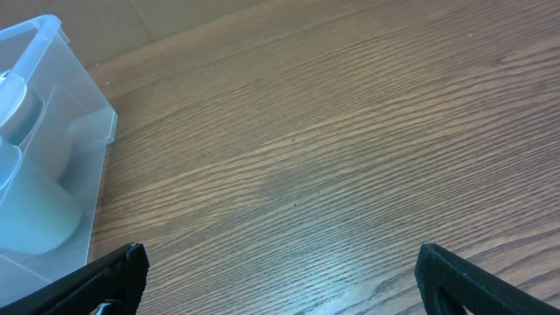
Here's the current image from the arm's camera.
### Question for the scene: gripper goes 90 mm ahead in its facing direction — is the container seen at (57, 113) still beyond it? Format: JSON
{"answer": true}

### Relative to my fingertips, how far to the side is the container seen at (57, 113)? Use millimetres. Format: JSON Use signs: + is left.
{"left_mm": 219}

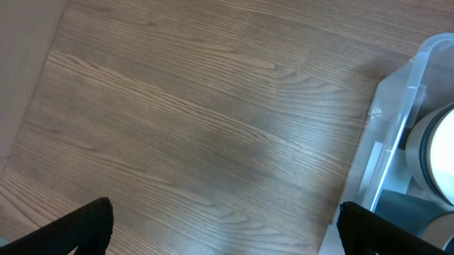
### Question for the scene: gripper goes 300 mm ahead in its facing direction — is the container seen at (415, 91) still beyond it? Format: JSON
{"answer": false}

### Relative to my fingertips, how far to the side is the container seen at (415, 91)? Use millimetres. Format: JSON Positive means left.
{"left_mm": -223}

